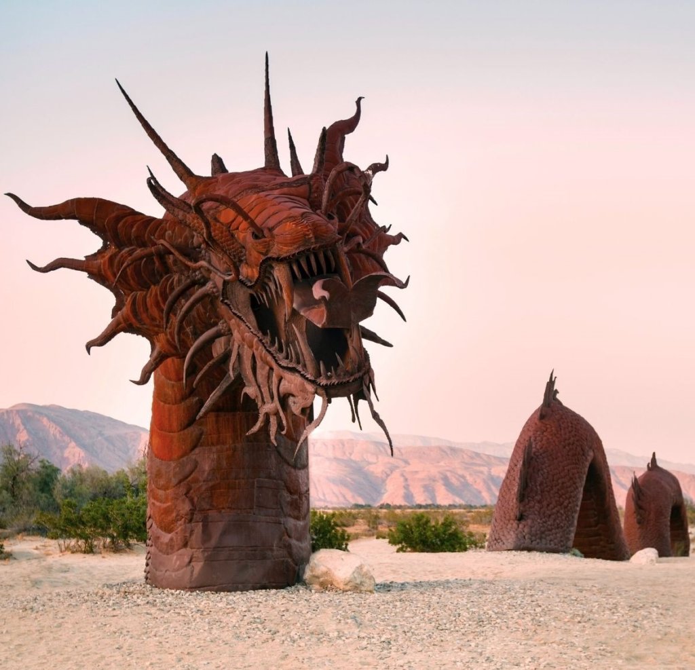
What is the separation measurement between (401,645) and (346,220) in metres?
2.80

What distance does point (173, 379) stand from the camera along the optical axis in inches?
286

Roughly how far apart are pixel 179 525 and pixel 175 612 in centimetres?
79

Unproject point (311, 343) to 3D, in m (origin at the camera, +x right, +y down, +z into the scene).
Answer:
(-0.25, 0.06, 6.14)

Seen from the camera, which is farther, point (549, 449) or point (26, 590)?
point (549, 449)

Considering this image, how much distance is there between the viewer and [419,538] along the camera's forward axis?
16.1m

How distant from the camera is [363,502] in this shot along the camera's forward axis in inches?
3137

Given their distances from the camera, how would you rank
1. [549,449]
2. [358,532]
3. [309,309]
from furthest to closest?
1. [358,532]
2. [549,449]
3. [309,309]

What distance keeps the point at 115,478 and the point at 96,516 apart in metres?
11.1

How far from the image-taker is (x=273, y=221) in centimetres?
606

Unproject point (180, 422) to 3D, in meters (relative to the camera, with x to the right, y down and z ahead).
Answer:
(-1.34, 0.70, 7.27)

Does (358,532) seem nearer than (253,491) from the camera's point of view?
No

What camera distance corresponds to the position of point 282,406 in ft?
19.9

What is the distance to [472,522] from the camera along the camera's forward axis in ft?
115

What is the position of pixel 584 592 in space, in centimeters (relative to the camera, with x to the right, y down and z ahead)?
(204, 222, 782)

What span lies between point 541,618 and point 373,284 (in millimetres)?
2859

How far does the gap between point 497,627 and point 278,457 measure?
2.16m

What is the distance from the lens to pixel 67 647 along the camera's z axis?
597 cm

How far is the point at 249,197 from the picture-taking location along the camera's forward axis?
650 centimetres

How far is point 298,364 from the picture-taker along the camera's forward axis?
5.84 m

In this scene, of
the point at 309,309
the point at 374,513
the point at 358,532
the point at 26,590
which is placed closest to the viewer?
the point at 309,309

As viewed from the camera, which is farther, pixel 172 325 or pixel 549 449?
pixel 549 449

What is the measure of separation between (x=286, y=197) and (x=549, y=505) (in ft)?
23.6
